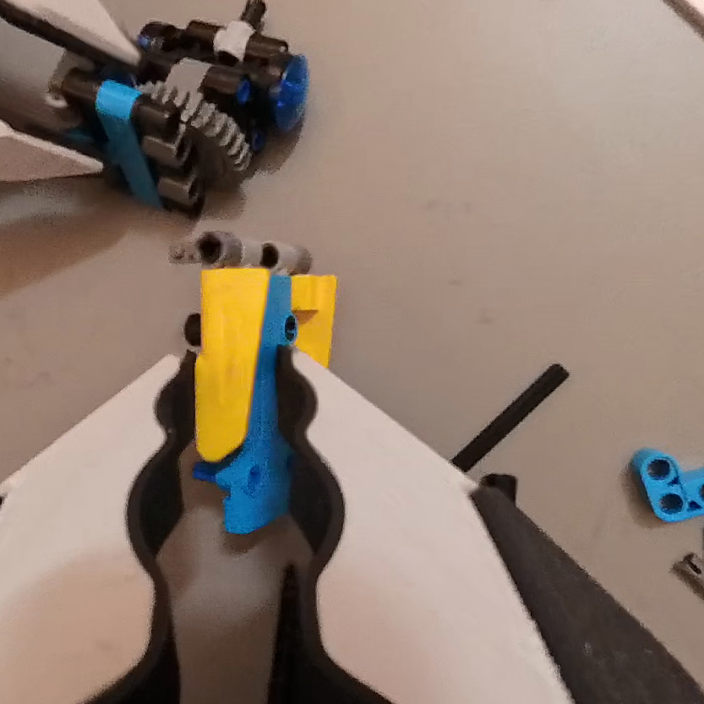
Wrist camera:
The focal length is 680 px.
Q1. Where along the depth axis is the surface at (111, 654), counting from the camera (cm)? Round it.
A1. Close to 7 cm.

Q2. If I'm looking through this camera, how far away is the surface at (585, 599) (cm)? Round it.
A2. Roughly 8 cm.

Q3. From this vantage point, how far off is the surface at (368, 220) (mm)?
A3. 170 mm from the camera.

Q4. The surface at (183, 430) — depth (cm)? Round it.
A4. About 12 cm from the camera.

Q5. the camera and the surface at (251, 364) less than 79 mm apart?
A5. Nope.

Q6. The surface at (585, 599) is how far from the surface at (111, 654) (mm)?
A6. It's about 54 mm.

